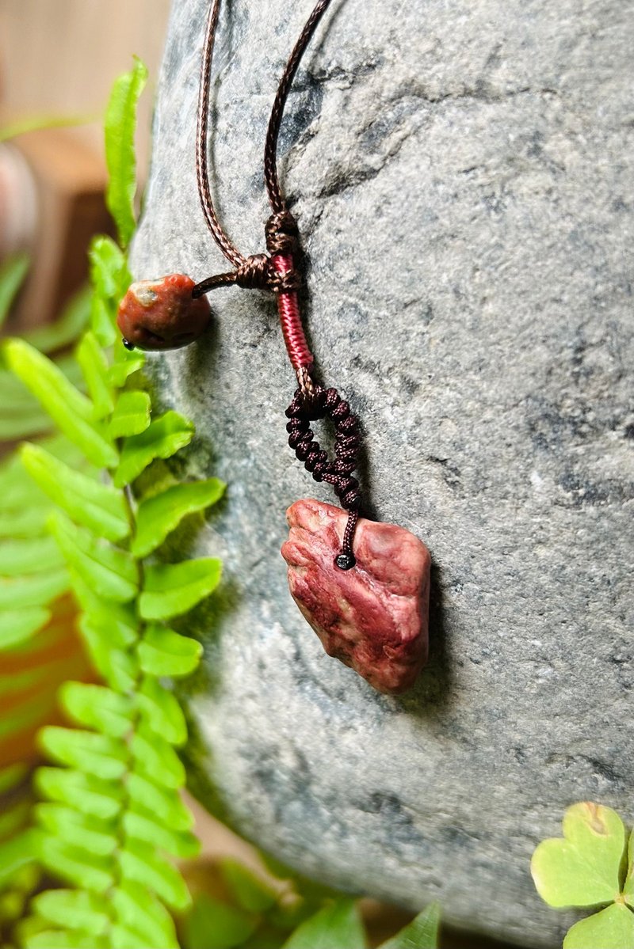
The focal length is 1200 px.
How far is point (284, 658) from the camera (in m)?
0.17
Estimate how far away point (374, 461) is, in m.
0.15
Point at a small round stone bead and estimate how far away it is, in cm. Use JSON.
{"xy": [162, 313], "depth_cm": 14.9}
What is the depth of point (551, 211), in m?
0.13
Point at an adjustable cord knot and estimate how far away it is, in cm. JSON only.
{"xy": [265, 262], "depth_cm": 14.3}
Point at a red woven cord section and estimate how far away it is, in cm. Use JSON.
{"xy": [291, 318], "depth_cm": 14.4}
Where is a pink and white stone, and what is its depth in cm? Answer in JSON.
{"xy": [361, 594], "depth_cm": 14.2}
